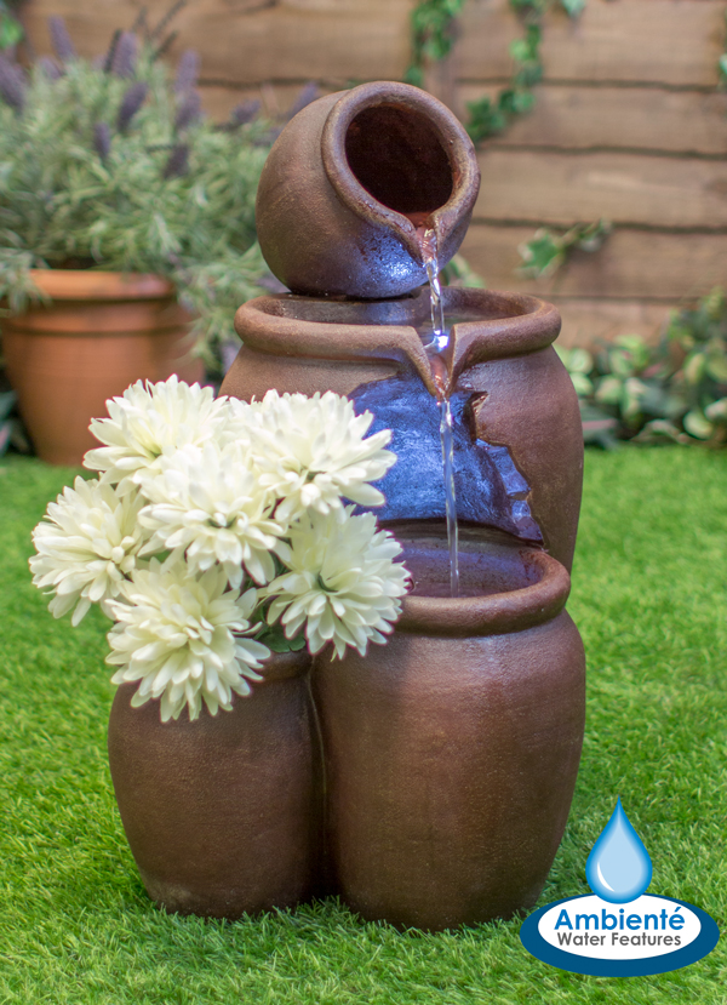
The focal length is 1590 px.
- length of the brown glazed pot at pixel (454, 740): 25.0 centimeters
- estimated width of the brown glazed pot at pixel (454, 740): 16.5 centimeters
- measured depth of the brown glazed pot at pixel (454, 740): 98.7 centimeters
